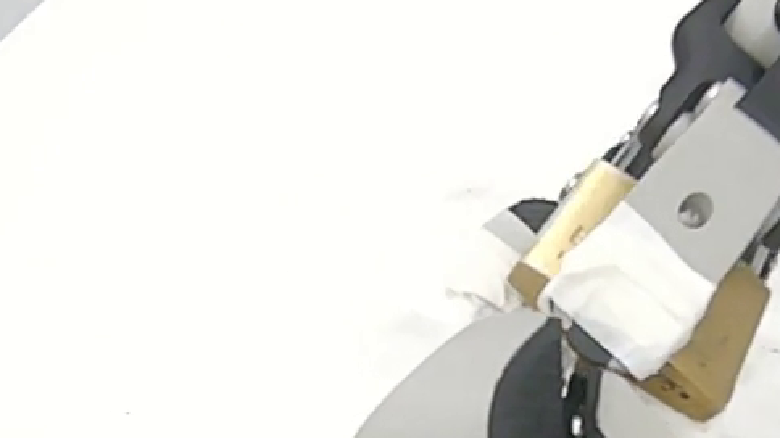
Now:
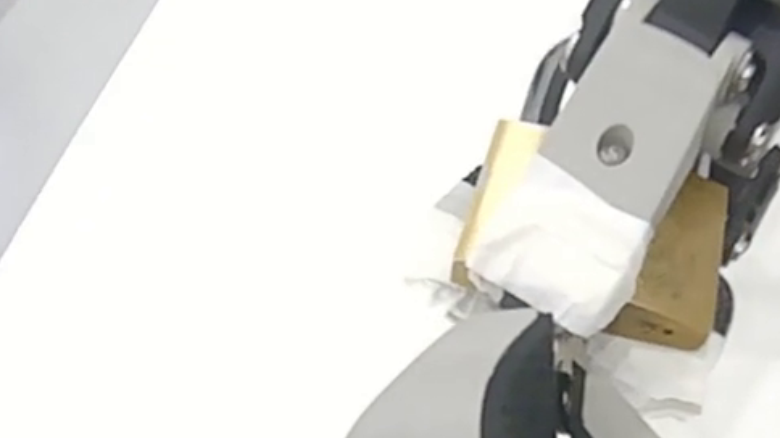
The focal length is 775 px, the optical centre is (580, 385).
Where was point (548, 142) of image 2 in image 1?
[635, 193]
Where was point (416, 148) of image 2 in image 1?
[354, 169]
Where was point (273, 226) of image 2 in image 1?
[186, 214]
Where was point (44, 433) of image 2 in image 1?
out of view
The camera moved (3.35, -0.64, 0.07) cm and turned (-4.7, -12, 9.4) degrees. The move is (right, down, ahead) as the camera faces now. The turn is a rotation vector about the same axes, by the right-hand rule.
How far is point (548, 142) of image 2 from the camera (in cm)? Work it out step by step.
In image 1: (635, 193)
Lens distortion: small
Corrected for the turn = (635, 193) rotated by (4.7, 12, -9.4) degrees = (766, 96)
Parallax in x = 766 − 548 = 218 px
Pixels from centre = 766 − 580 = 186 px
Depth = (focal length × move right − pixels from centre × move ahead) ÷ parallax = (775 × 3.35 − 186 × 0.07) ÷ 218 = (2596.25 − 13.02) ÷ 218 = 2583.23 ÷ 218 = 11.8 cm
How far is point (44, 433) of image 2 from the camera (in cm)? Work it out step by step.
In image 1: out of view, so can't triangulate
Depth by eye ≈ 34.6 cm
